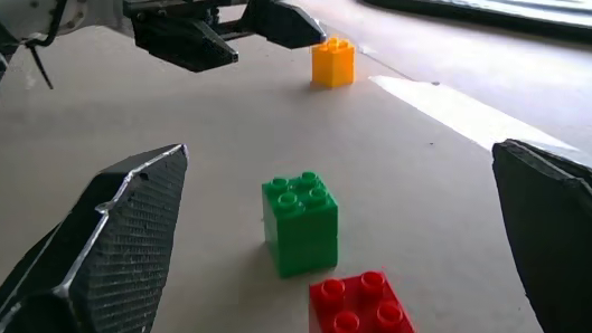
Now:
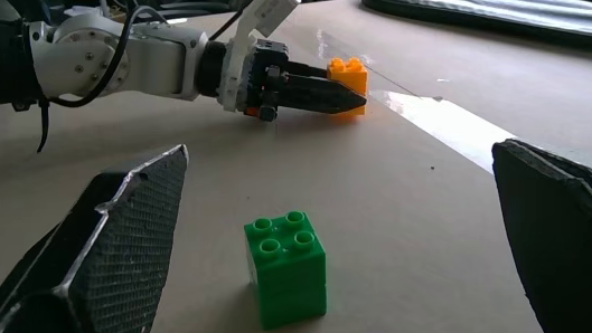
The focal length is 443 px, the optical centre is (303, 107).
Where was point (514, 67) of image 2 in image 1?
[508, 56]
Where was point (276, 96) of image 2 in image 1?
moved
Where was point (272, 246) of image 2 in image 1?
[290, 199]
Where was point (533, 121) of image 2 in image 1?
[526, 103]
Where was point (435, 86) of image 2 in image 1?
[433, 72]
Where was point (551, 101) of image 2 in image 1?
[543, 85]
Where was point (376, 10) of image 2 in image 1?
[374, 4]
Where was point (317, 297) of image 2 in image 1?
[329, 249]
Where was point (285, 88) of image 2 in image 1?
moved
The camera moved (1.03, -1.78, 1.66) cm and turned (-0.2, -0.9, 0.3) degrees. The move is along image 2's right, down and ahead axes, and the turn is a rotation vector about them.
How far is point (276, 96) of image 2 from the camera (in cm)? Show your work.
Same point in image 1: it moved, so can't triangulate
Estimated depth ≈ 35.4 cm
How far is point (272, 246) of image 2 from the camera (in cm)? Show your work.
Same point in image 1: (290, 199)
Lens distortion: small
Without the rotation = (290, 199) rotated by (0.2, 0.9, -0.3) degrees = (297, 197)
Disparity in y = 197 - 246 = -49 px
Pixels from centre = 197 - 107 = 90 px
Depth = (focal length · move down - pixels from centre · move ahead) / disparity = (443 · (-1.78) - 90 · 1.66) / (-49) = (-788.54 - 149.4) / (-49) = -937.94 / (-49) = 19.1 cm
